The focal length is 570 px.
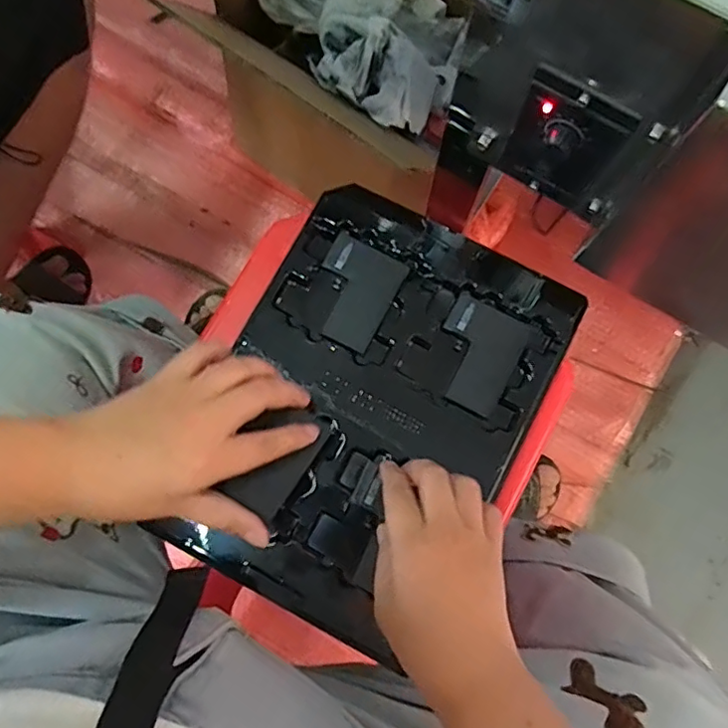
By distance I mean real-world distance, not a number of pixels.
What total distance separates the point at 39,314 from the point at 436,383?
31.8cm

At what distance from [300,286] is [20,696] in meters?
0.293

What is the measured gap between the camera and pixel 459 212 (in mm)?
490

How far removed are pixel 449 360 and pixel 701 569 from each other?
2.557 ft

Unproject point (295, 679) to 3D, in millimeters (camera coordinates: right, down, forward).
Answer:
(-39, 181, 330)

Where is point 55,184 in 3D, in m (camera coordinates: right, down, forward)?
(-0.566, -0.329, 1.053)

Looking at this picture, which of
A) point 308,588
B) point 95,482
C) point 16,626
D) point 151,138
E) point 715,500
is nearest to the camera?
point 95,482

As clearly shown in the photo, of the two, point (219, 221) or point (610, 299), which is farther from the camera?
point (219, 221)

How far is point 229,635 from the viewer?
333 mm

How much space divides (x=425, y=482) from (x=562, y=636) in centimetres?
24.0

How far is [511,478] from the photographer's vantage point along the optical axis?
0.471m

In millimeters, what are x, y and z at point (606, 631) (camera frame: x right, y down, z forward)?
(202, 223, 480)

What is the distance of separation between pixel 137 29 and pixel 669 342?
3.879 ft

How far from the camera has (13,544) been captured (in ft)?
1.210

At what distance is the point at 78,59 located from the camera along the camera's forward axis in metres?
0.686

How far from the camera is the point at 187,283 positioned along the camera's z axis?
3.391ft

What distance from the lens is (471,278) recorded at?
1.408 ft

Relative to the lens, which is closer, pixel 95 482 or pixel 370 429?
pixel 95 482

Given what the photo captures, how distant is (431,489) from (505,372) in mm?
119

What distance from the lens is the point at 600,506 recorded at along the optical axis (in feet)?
3.130

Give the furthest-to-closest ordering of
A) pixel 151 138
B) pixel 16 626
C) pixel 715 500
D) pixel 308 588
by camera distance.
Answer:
1. pixel 151 138
2. pixel 715 500
3. pixel 308 588
4. pixel 16 626

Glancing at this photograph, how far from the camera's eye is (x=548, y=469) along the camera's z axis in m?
0.754

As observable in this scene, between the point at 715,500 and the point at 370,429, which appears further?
the point at 715,500
